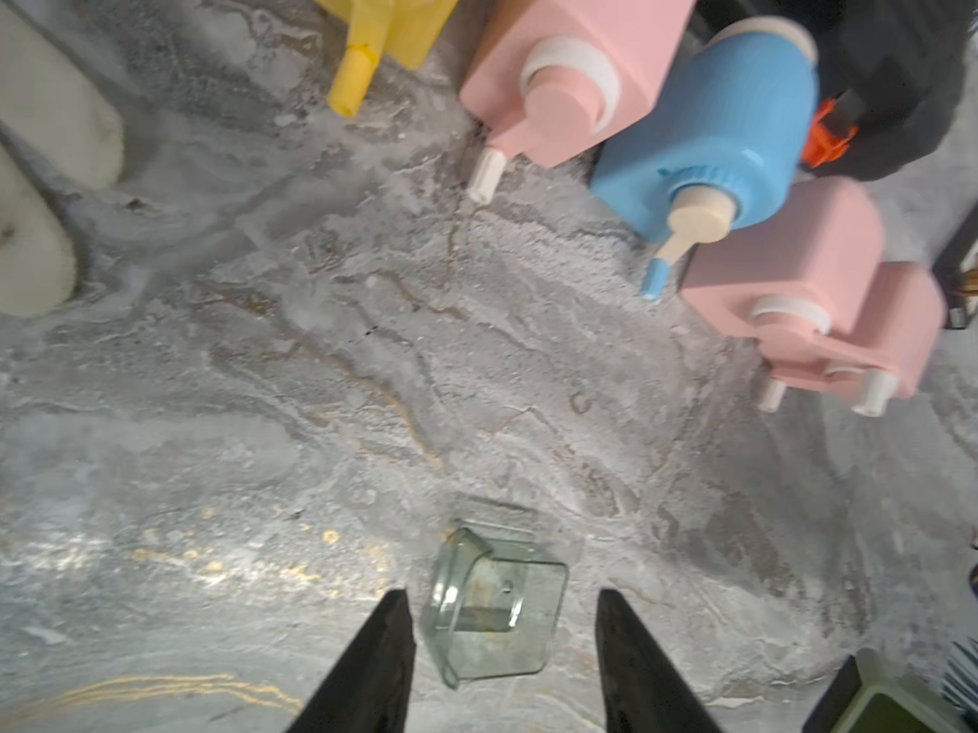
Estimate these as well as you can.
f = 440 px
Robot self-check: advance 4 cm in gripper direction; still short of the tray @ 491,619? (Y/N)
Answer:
Y
